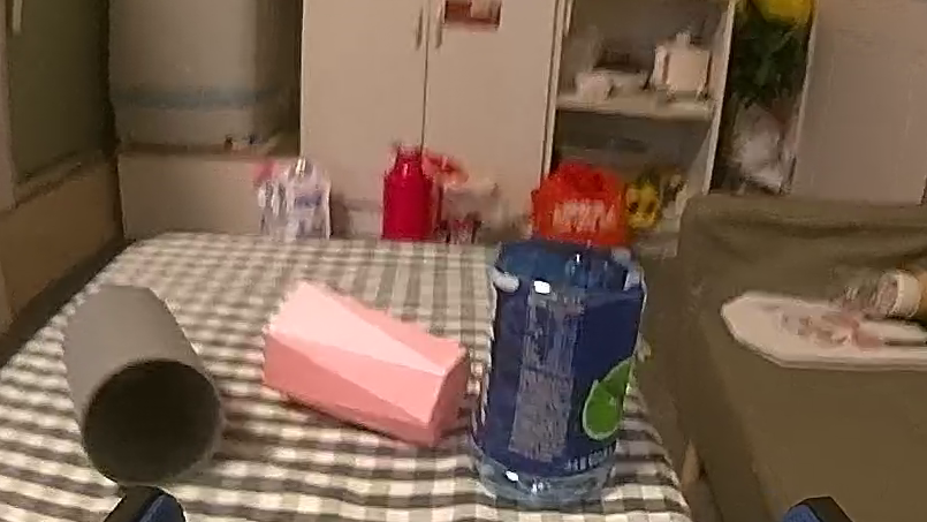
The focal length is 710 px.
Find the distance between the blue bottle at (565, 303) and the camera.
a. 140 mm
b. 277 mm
b. 277 mm
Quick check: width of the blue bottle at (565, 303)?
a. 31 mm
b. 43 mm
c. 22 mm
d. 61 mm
d. 61 mm
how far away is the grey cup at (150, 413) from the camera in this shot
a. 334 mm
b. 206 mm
a. 334 mm
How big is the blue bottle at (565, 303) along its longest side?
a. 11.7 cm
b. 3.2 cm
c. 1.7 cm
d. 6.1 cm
a. 11.7 cm
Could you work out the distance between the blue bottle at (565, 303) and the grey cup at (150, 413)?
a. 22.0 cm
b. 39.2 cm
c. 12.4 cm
a. 22.0 cm
